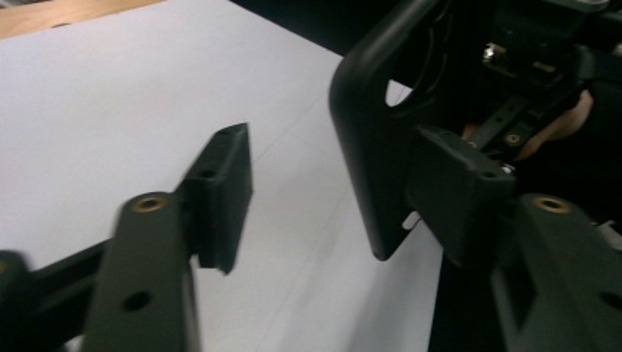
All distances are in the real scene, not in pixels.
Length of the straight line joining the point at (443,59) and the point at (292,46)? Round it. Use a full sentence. The distance from the point at (443,59) to the point at (292,46) is 41cm.
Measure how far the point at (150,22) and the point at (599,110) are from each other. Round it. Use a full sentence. Taking depth into account, the point at (150,22) and the point at (599,110) are 51cm apart.
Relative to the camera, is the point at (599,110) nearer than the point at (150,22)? Yes.
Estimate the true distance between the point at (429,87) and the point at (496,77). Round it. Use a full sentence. The distance from the point at (429,87) to the point at (496,77) is 8cm.
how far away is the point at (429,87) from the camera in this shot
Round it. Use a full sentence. In this image, the depth of the point at (429,87) is roughly 15cm.
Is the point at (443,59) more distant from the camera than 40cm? No.
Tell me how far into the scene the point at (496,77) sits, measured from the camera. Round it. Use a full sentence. Along the camera's viewing axis, the point at (496,77) is 20cm out.
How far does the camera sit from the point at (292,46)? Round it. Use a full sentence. The z-distance from the camera to the point at (292,46) is 52cm.
